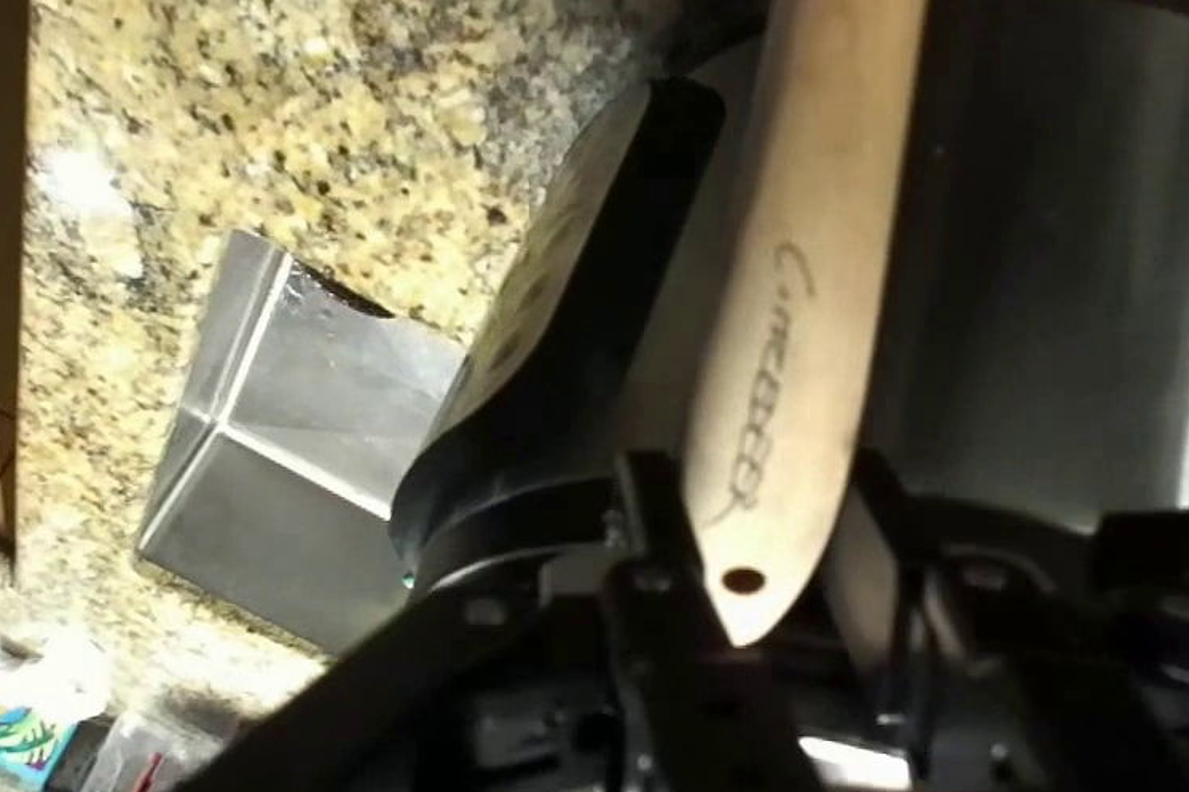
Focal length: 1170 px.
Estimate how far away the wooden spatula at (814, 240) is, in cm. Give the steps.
Physical size ≈ 2.0 cm
Edges: (738, 226), (888, 254)
Size in the image = sqrt((888 - 738)^2 + (254 - 226)^2) = 153 px
Distance = focal length * physical size / size in the image = 1170 * 2.0 / 153 = 15.3 cm
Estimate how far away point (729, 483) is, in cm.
14.9
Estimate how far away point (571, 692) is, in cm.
12.0
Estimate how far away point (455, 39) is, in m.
0.375
